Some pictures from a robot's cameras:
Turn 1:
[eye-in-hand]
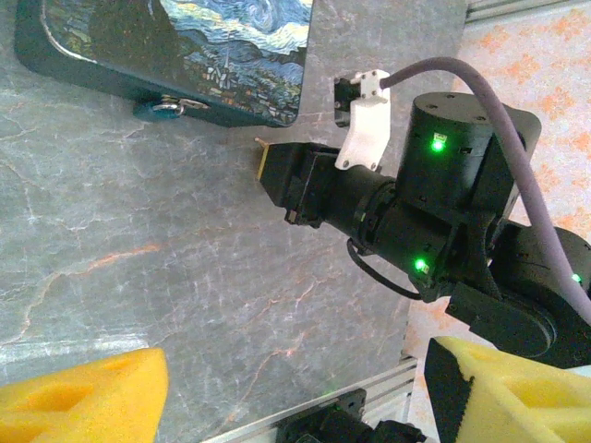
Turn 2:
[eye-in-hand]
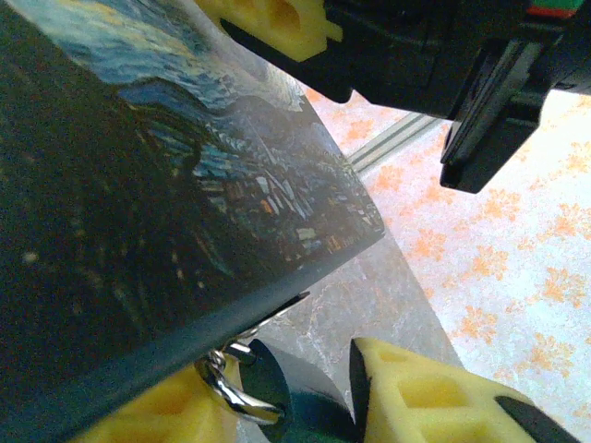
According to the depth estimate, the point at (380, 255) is 42.7 cm from the camera.
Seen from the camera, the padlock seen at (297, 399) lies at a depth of 7.5 cm.
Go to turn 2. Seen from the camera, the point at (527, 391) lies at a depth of 49.5 cm.
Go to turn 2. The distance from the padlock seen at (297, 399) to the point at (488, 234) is 57.7 cm.
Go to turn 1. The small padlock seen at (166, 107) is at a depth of 24.7 cm.
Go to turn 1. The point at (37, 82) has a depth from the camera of 22.3 cm.
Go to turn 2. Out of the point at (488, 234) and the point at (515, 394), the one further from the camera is the point at (488, 234).
